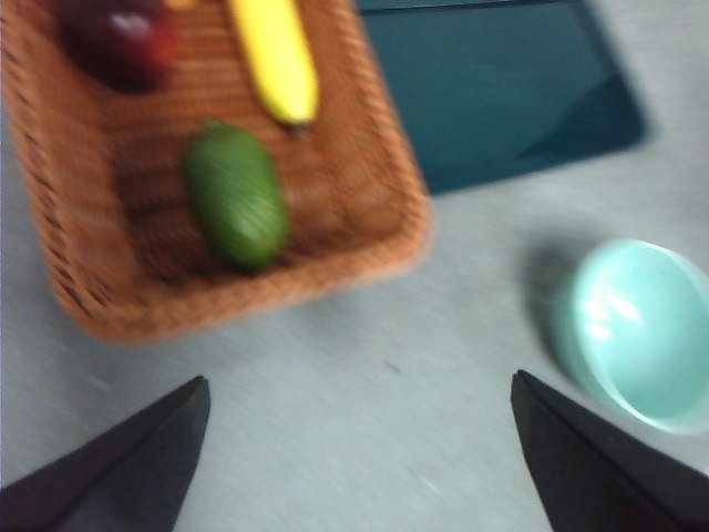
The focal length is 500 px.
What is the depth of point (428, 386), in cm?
33.2
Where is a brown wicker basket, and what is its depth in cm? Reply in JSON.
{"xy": [243, 299], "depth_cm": 25.0}
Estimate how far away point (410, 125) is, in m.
0.38
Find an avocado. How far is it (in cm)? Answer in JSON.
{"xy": [234, 195], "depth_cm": 26.2}
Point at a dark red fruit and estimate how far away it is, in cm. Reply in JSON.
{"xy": [121, 42], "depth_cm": 26.7}
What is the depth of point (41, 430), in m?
0.26
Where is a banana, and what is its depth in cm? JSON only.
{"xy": [274, 57], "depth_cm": 30.8}
